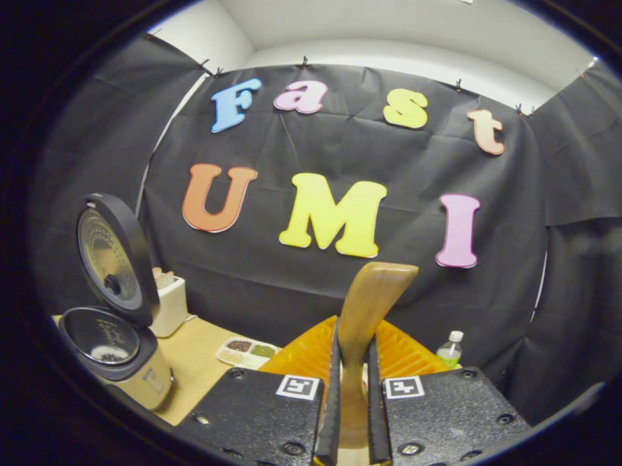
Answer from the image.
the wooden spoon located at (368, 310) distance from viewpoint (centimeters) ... 10
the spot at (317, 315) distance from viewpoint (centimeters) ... 69
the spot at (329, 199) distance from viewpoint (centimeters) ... 72
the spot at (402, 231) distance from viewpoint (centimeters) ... 67
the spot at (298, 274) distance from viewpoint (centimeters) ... 71
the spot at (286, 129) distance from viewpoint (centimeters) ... 75
